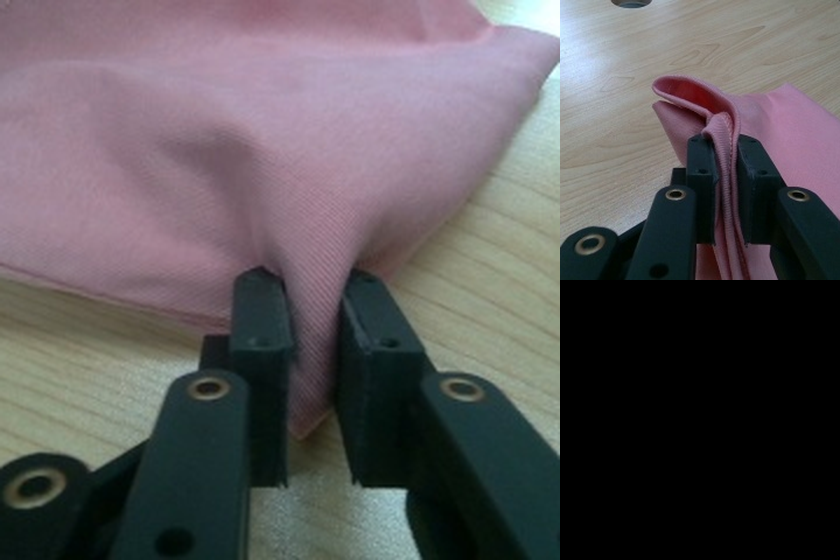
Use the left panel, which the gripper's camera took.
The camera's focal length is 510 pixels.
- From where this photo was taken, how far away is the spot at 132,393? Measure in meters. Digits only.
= 0.110
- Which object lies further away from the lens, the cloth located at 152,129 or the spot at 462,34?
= spot at 462,34
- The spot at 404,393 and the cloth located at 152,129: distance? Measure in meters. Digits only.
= 0.073
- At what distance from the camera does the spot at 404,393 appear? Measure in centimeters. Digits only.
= 7.4
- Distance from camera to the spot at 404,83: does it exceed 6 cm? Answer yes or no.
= Yes
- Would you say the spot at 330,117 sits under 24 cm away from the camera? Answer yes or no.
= Yes
